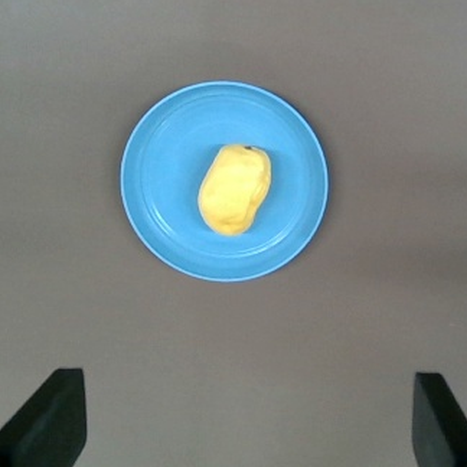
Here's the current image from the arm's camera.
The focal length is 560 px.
Operator: Lateral shift needed to align the end effector with the potato seen at [234, 190]? Reply in plain English.
Robot: Should be 3.8 cm left.
Operator: From fingertips to the light-blue plate seen at [152, 179], what's the distance? Reply in plain English.
Robot: About 40.9 cm straight-line.
Operator: To aim straight at the potato seen at [234, 190], how far up or down in the gripper frame should the gripper travel? Reply in plain English.
Robot: The potato seen at [234, 190] is 1.0 cm up.
